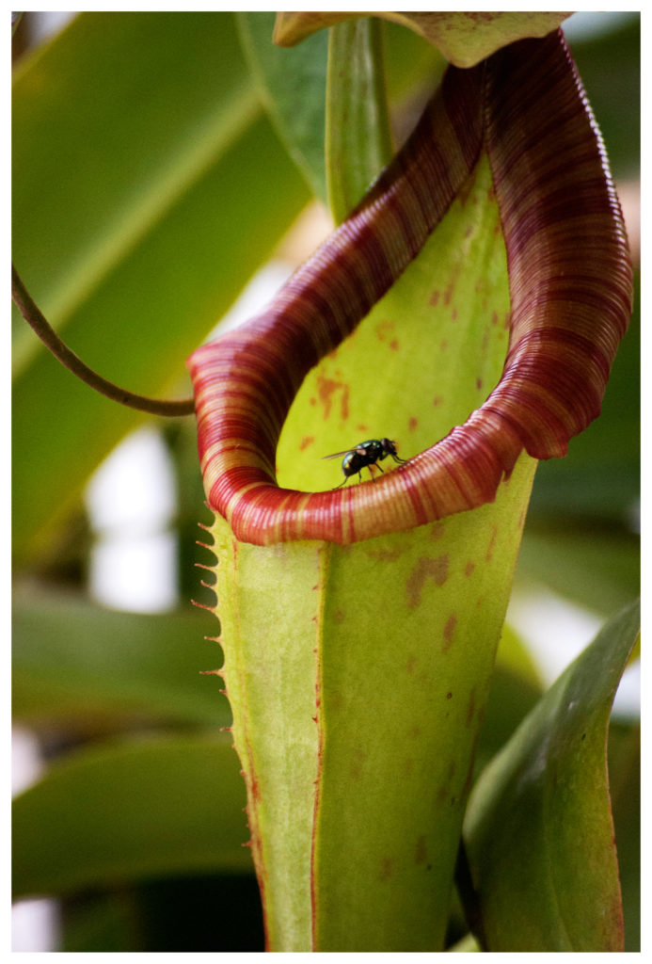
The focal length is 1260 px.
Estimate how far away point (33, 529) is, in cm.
30.4
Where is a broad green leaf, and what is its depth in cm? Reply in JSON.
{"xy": [128, 229], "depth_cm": 27.6}
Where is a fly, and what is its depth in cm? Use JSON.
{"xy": [365, 457], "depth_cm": 18.4}
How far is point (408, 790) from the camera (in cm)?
17.7
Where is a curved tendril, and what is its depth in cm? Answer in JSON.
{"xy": [81, 366], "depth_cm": 18.4}
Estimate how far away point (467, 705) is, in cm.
17.9
